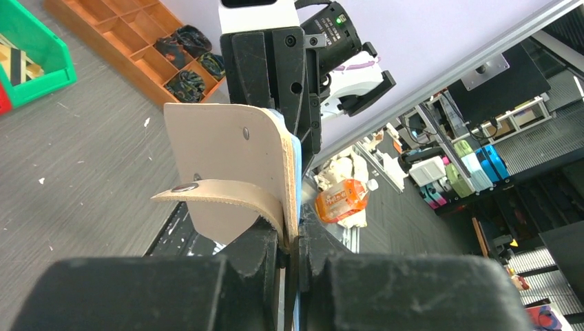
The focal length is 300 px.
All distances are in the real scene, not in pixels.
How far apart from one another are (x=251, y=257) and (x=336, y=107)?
0.547m

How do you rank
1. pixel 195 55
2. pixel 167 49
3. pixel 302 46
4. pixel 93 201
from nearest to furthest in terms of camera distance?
1. pixel 302 46
2. pixel 93 201
3. pixel 167 49
4. pixel 195 55

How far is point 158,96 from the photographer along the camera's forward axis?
26.18 inches

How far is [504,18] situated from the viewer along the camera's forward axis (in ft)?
2.225

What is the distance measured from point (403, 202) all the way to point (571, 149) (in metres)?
2.373

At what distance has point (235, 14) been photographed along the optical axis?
213 mm

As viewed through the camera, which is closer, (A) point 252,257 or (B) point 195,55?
(A) point 252,257

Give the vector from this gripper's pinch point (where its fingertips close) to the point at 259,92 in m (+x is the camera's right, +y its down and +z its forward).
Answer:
(-0.020, -0.069, 0.057)

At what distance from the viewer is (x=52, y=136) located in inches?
19.23

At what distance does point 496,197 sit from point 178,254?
5503mm

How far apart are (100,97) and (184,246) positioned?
33.8cm

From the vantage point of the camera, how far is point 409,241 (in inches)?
149.72

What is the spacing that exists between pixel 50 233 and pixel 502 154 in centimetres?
550.0

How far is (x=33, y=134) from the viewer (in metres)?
0.469

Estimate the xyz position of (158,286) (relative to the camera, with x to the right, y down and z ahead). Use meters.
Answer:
(-0.014, 0.013, 0.032)

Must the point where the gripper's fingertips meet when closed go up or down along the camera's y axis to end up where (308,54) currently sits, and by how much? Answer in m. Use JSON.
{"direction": "up", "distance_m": 0.104}

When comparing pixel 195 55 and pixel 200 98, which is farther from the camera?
pixel 195 55

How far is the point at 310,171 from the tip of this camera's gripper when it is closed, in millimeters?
890

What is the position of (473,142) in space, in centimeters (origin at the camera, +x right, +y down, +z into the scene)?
(291.1, -40.1, 473.6)

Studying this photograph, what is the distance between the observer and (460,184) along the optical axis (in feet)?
15.647

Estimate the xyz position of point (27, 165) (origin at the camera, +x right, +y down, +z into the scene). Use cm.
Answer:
(-40.0, -0.3, 44.4)

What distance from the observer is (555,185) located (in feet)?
14.173

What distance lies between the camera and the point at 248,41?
0.203 metres

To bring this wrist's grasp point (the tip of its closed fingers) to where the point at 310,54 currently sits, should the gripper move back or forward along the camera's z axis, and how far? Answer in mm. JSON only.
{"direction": "forward", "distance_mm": 80}

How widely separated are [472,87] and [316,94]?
83.5 cm

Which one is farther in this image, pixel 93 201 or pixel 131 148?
pixel 131 148

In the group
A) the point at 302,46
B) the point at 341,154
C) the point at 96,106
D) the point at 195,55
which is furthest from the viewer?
the point at 341,154
